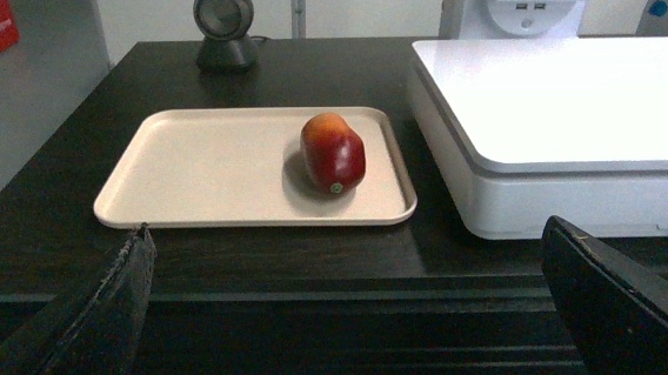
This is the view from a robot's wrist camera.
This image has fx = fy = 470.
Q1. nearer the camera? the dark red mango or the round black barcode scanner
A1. the dark red mango

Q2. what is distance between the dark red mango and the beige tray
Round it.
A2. 14 cm

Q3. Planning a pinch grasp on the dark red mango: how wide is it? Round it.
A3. 6 cm

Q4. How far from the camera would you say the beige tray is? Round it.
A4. 50 cm

